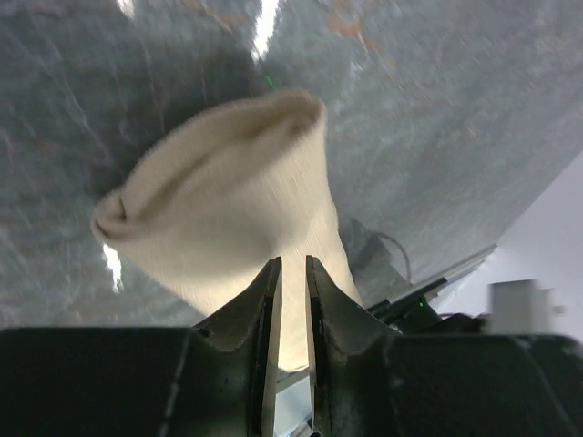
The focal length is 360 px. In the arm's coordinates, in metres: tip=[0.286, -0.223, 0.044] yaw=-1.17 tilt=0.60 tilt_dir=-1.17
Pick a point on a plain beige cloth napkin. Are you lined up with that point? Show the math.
Plain beige cloth napkin: pixel (230, 195)
Going straight down, the gripper lands at: (246, 206)
Gap right in the picture: about -0.016 m
Gap up in the picture: about 0.042 m
Picture right, in the arm's axes = (cos(yaw), sin(yaw)) = (cos(-1.17), sin(-1.17)) = (0.390, -0.921)
Picture up, in the arm's axes = (-sin(yaw), cos(yaw)) = (0.921, 0.390)
Move = gap right * picture right + gap up * picture up = -0.016 * (0.390, -0.921) + 0.042 * (0.921, 0.390) = (0.032, 0.031) m
Target = tip + move = (0.286, -0.223) + (0.032, 0.031) = (0.318, -0.192) m
Length of the move = sqrt(0.032^2 + 0.031^2) = 0.045 m
Lined up (within 0.02 m)? 0.045 >= 0.02, so no
